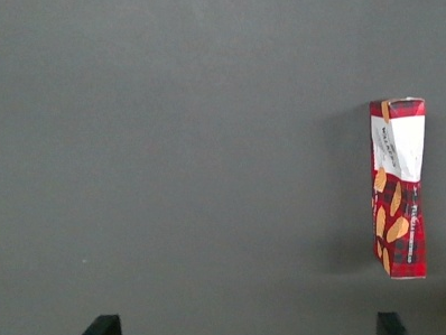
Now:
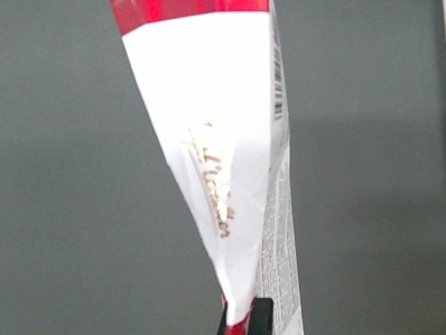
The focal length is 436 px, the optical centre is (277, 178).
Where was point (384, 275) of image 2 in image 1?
[444, 203]
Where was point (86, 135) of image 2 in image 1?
[202, 64]
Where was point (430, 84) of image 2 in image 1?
out of view
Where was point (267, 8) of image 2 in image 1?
moved
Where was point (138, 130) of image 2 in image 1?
[247, 64]
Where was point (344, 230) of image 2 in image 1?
hidden
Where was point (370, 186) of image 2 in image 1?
[438, 125]
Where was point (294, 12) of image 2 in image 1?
out of view
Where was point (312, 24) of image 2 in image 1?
out of view
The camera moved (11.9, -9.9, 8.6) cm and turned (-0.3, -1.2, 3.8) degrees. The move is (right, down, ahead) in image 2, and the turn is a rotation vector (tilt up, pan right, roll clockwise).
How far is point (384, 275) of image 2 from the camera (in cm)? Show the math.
In image 1: (444, 203)
Lens distortion: small
Corrected for the turn = (444, 203) rotated by (0.3, 1.2, -3.8) degrees = (456, 189)
Shift in y = 189 - 275 = -86 px
Pixels from centre = 189 - 178 = 11 px
Depth = (focal length × move down - pixels from centre × move ahead) / shift = (436 × (-9.9) - 11 × 8.6) / (-86) = (-4316.4 - 94.6) / (-86) = -4411 / (-86) = 51.3 cm
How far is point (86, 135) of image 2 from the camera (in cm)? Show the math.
In image 1: (202, 64)
Lens distortion: small
Corrected for the turn = (202, 64) rotated by (0.3, 1.2, -3.8) degrees = (204, 67)
Shift in x = 204 - 86 = 118 px
Pixels from centre = 204 - 277 = -73 px
Depth = (focal length × move right - pixels from centre × move ahead) / shift = (436 × 11.9 - (-73) × 8.6) / 118 = (5188.4 - (-627.8)) / 118 = 5816.2 / 118 = 49.3 cm
